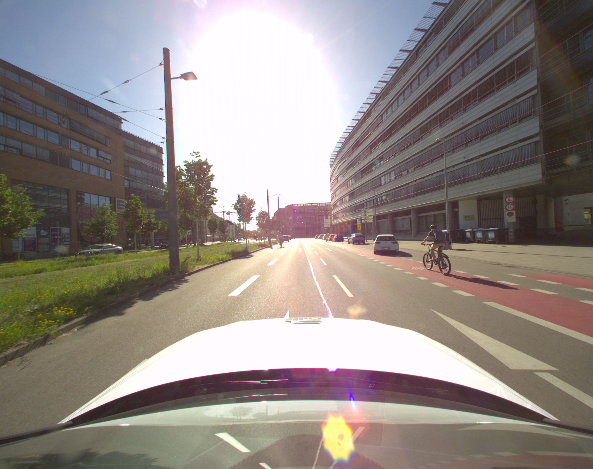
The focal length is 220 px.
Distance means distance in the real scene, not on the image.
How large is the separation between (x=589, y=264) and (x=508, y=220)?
11.3m

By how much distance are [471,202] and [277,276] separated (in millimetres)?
24411

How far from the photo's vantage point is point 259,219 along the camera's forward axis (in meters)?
35.6

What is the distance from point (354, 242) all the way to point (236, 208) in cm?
1658

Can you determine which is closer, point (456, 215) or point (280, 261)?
point (280, 261)

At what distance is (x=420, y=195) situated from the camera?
27.6m

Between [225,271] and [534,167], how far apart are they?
71.2 ft

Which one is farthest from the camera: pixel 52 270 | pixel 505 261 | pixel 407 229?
pixel 407 229

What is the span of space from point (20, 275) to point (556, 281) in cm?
2327

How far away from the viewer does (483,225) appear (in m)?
22.9

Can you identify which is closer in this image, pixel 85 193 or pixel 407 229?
pixel 407 229

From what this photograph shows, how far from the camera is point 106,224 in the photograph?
33.7m

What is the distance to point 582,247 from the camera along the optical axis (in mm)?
12694

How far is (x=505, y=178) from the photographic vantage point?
17686mm

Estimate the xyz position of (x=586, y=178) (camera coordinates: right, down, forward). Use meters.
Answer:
(19.07, -3.62, 14.83)

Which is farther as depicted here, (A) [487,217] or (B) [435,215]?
(B) [435,215]

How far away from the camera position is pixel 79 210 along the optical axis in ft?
122

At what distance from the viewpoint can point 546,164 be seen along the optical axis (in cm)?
1523

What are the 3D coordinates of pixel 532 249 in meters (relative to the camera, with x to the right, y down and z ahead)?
(13.90, 0.98, 13.30)

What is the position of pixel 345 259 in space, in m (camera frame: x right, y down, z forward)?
(2.69, 1.55, 13.21)

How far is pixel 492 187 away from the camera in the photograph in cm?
1874

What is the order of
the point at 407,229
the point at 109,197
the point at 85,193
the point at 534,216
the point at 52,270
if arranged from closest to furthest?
the point at 52,270 → the point at 534,216 → the point at 407,229 → the point at 85,193 → the point at 109,197

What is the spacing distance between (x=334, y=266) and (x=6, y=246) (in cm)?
4238
